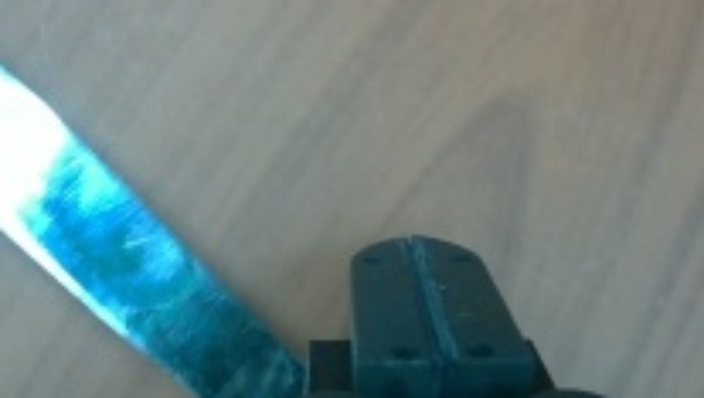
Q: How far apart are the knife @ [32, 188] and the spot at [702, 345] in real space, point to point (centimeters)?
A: 11.2 centimeters.
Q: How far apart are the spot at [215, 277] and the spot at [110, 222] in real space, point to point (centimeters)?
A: 1.8 centimeters.
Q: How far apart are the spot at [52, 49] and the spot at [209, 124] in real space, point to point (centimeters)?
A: 2.6 centimeters.
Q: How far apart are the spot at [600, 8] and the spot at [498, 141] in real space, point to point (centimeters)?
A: 3.1 centimeters.
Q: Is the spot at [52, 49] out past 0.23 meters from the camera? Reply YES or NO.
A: NO.
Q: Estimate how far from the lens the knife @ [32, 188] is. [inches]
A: 4.4 inches.
